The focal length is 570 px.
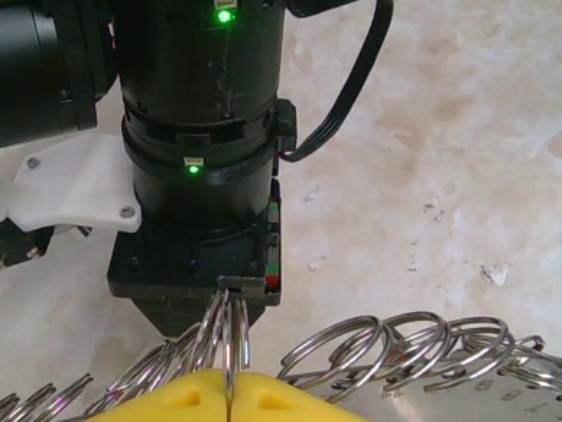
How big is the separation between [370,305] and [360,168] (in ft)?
0.328

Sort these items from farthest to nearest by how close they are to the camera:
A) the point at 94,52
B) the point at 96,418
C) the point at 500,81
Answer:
the point at 500,81 → the point at 94,52 → the point at 96,418

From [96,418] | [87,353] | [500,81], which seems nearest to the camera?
[96,418]

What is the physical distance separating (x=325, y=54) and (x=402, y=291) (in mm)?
217

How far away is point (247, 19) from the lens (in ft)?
0.476

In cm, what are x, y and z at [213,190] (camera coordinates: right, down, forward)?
(-2.2, -0.7, 18.5)

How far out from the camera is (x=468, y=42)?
44.4cm

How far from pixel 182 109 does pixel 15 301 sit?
0.776ft

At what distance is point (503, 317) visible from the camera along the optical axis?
305 millimetres

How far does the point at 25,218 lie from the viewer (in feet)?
0.646

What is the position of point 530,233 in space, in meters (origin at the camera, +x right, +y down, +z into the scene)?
(0.140, 0.012, 0.334)

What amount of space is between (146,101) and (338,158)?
0.769ft

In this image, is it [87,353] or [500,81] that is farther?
[500,81]

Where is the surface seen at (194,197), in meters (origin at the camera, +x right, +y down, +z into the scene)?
(-0.029, -0.005, 0.187)

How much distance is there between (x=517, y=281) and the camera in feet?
1.039

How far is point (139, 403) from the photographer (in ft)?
0.256

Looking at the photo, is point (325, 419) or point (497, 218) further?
point (497, 218)

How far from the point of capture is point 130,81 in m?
0.161

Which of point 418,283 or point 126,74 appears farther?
point 418,283

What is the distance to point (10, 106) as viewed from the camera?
14.1cm

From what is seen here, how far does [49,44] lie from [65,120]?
0.074 feet

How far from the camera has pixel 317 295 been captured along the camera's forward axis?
0.322 metres

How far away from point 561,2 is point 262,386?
47.8cm
